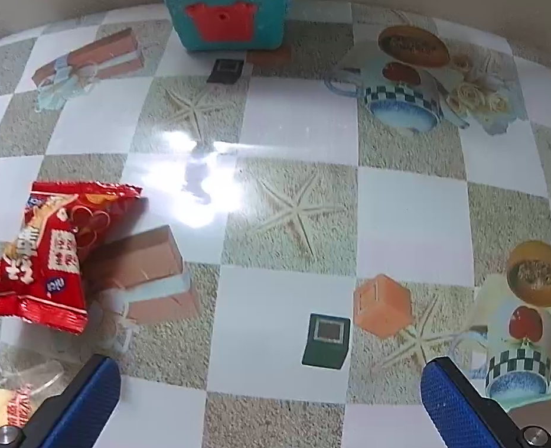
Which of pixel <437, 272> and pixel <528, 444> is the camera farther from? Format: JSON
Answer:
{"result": "pixel <437, 272>"}
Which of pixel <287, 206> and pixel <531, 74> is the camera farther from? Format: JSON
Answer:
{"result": "pixel <531, 74>"}
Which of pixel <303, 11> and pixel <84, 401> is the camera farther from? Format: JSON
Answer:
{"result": "pixel <303, 11>"}
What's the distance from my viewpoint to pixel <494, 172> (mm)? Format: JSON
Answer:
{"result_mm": 192}
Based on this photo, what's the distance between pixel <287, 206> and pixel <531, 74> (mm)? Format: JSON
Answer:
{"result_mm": 231}
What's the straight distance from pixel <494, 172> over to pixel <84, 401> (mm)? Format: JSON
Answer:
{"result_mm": 230}
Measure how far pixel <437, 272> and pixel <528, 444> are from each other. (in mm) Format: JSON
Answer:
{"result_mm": 121}
